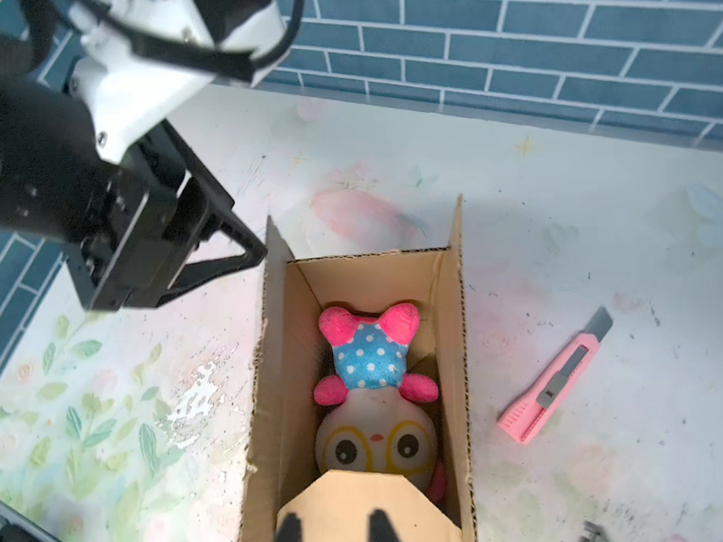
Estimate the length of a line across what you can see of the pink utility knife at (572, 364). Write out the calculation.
Physical size ≈ 17.4 cm
Edge pixels: (510, 435), (612, 320)
Size in pixels = √((612 − 510)² + (435 − 320)²) = 154 px
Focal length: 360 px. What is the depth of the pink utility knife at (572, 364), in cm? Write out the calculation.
Distance = focal length × physical size ÷ size in pixels = 360 × 17.4 ÷ 154 = 40.7 cm
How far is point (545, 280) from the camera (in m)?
0.447
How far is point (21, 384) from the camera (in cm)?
55.3
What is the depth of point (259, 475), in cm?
23.0
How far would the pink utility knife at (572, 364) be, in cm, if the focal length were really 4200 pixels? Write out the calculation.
Distance = focal length × physical size ÷ size in pixels = 4200 × 17.4 ÷ 154 = 474.5 cm
